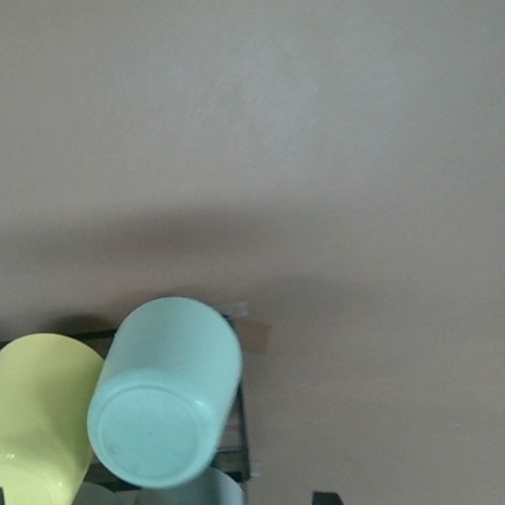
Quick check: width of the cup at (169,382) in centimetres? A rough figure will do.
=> That'd be about 6 cm.
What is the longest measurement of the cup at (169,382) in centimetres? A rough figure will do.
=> It's 9 cm long.
